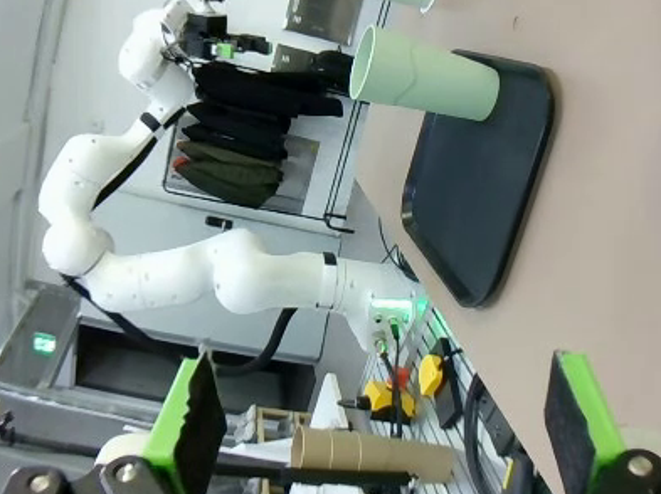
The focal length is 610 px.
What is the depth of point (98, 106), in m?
4.222
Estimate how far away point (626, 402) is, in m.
0.385
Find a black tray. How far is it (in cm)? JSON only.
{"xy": [471, 180], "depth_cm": 70.4}
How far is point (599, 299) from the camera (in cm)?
44.3
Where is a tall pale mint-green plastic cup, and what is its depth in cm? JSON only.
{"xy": [401, 71], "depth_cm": 63.4}
